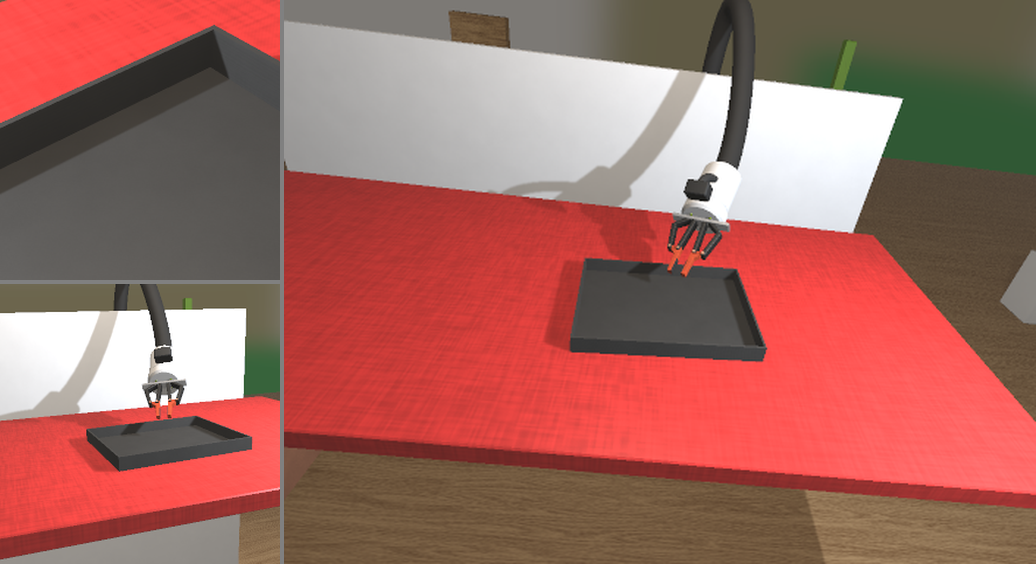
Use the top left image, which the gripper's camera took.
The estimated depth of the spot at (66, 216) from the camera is 8.1 inches.
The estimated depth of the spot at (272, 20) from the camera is 12.6 inches.
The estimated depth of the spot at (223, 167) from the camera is 8.8 inches.
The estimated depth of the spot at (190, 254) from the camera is 7.5 inches.
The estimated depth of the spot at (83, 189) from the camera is 8.5 inches.
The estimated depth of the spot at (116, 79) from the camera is 9.6 inches.
